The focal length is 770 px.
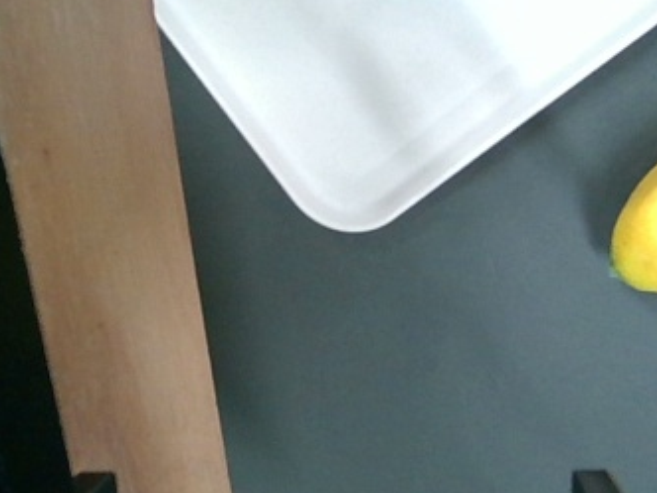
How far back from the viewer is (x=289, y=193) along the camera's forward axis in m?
0.36

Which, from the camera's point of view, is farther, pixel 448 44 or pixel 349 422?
pixel 349 422

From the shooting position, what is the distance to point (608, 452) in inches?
13.97

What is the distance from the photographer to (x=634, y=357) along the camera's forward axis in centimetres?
33.6

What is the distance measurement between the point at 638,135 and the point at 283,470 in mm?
258

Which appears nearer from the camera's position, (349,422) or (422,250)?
(422,250)

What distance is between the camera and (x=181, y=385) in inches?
7.20

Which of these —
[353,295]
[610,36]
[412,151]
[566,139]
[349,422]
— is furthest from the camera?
[349,422]

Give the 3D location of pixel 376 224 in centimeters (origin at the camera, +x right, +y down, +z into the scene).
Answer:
(2.3, -1.0, 35.0)

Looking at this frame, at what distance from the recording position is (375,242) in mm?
365

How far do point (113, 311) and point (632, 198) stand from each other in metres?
0.21

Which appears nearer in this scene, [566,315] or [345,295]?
[566,315]

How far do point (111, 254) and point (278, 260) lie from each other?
0.739 ft

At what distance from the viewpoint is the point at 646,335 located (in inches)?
13.04

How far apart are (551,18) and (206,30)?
15.8 centimetres

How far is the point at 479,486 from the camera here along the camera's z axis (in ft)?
1.27

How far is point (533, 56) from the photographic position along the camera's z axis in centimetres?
30.8

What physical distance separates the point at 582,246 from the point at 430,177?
74mm

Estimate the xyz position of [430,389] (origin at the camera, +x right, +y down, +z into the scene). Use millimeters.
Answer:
(51, 71, 379)

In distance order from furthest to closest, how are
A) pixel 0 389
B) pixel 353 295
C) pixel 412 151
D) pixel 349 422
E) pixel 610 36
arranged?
pixel 349 422 → pixel 353 295 → pixel 412 151 → pixel 610 36 → pixel 0 389

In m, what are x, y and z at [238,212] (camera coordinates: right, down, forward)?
(-0.044, -0.017, 0.386)

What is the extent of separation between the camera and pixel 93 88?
157mm

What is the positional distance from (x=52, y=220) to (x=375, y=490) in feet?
1.00
